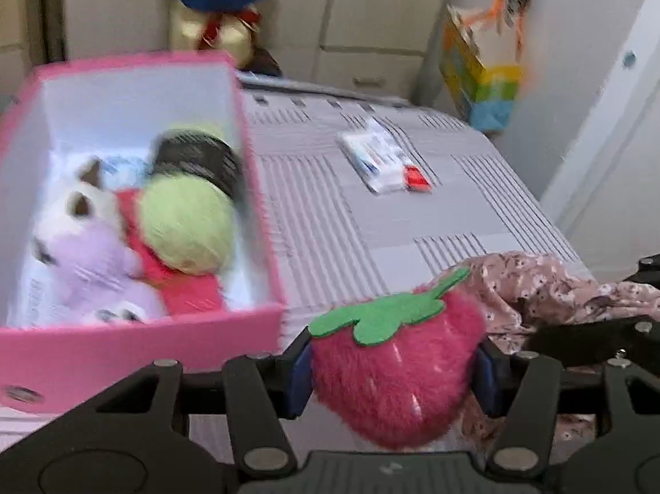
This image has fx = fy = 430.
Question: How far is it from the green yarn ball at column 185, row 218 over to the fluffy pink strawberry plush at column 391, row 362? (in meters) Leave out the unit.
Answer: 0.211

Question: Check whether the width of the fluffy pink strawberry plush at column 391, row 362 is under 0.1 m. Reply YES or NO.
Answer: YES.

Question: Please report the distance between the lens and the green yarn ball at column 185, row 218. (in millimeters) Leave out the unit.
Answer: 273

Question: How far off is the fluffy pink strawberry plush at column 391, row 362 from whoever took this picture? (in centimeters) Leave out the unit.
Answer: 12.4

